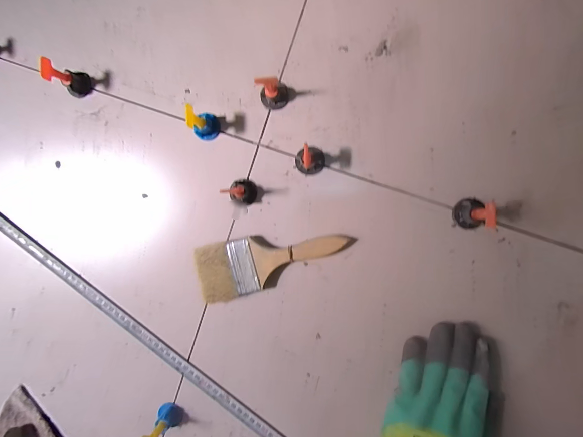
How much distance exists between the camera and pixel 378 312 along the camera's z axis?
350mm

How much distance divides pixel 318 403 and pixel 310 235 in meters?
0.209

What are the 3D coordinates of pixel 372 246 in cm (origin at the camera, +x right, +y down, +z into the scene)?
(9.6, 3.4, 34.9)

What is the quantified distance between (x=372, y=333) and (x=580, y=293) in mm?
227

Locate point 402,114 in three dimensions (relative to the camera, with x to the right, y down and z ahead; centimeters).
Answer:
(12.6, -11.9, 33.5)

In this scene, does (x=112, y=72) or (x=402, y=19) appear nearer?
(x=402, y=19)

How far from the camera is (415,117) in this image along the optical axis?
33.3 centimetres

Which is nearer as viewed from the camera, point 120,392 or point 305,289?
point 305,289

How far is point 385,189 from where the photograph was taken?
1.121 ft

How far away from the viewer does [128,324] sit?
39.4 centimetres

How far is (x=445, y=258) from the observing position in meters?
0.335

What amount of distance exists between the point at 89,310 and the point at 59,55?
13.02 inches

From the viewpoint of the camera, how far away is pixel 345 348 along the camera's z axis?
0.354 meters

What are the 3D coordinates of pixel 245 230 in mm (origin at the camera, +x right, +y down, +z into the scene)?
(-58, 15, 368)

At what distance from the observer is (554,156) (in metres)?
0.319

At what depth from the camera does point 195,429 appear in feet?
1.270

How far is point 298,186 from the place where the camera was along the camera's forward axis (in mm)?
357

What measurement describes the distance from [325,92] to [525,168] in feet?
0.781

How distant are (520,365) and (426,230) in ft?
0.607

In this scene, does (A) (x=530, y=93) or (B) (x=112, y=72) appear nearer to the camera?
(A) (x=530, y=93)

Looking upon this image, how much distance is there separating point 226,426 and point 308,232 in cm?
27.5
